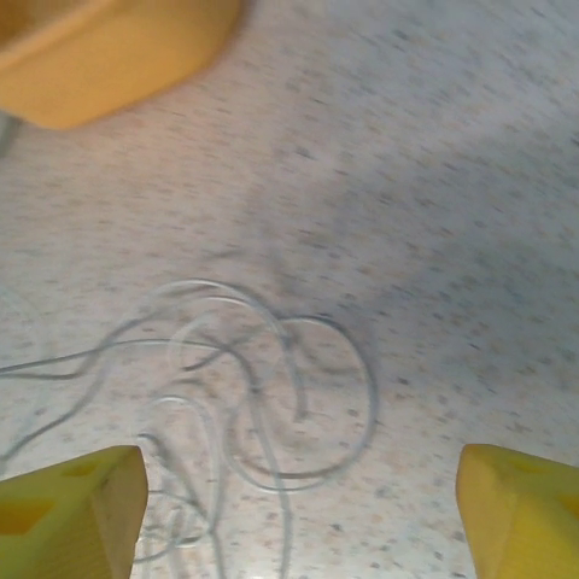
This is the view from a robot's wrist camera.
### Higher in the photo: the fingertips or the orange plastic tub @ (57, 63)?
the orange plastic tub @ (57, 63)

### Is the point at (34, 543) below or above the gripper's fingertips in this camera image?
below

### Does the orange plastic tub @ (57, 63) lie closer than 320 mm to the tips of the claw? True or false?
true

